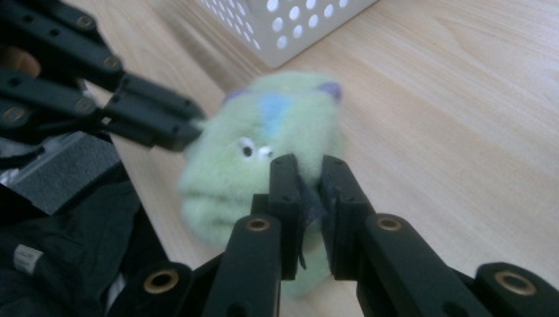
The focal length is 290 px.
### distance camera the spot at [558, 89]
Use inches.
6.7

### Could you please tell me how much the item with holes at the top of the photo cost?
Sorry, I can't tell its price.

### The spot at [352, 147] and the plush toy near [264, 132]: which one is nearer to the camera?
plush toy near [264, 132]

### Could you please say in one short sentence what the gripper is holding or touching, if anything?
The gripper appears to be touching a fuzzy, light green plush toy.

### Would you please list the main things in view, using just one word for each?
Toy, basket, table, gripper, fabric

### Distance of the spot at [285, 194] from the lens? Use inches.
3.1

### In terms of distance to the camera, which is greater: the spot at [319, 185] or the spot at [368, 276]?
spot at [319, 185]

